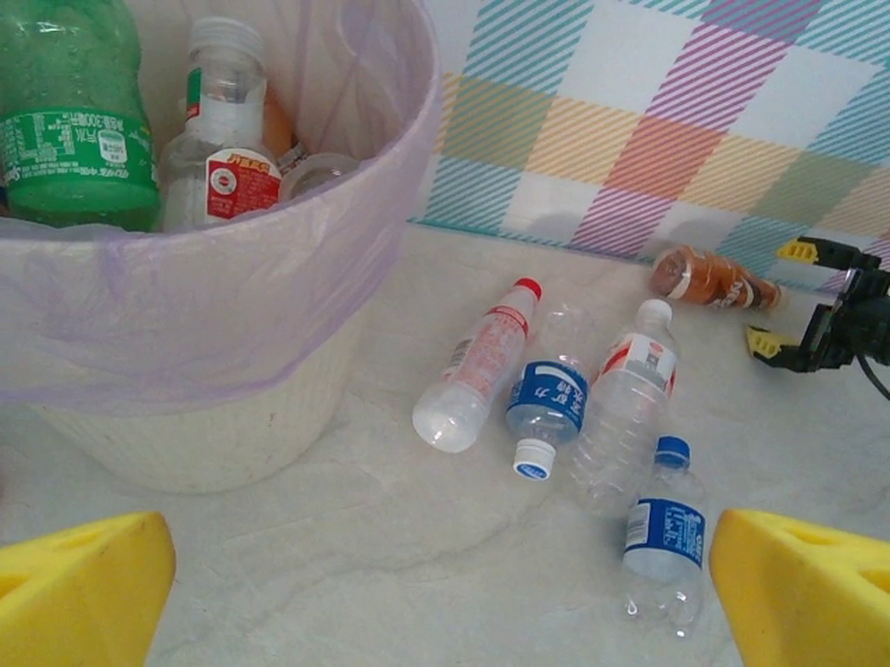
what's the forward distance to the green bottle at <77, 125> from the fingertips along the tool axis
18.0 cm.
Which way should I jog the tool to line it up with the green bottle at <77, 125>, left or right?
Left.
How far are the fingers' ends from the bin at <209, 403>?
16.9 cm.
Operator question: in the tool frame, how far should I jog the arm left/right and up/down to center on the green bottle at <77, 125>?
15.5 cm left, then 5.2 cm up.
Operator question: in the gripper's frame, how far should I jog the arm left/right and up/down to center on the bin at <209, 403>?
9.7 cm left, then 5.5 cm down.
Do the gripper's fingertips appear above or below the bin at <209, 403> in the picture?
Below.
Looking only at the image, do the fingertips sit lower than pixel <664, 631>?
No.
